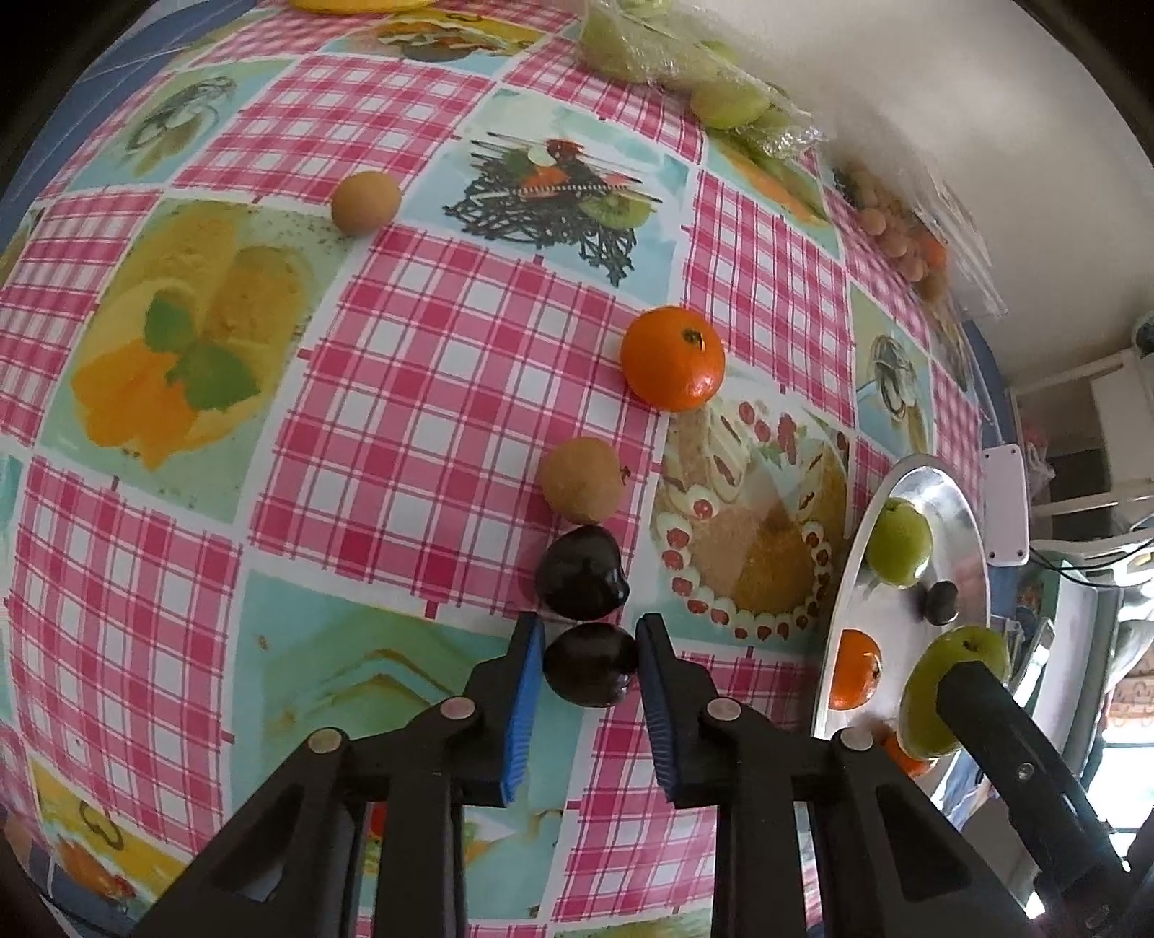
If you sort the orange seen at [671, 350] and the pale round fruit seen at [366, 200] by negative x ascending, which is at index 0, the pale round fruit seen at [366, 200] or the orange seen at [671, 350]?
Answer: The orange
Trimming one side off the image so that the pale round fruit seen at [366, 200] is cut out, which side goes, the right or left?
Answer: Left
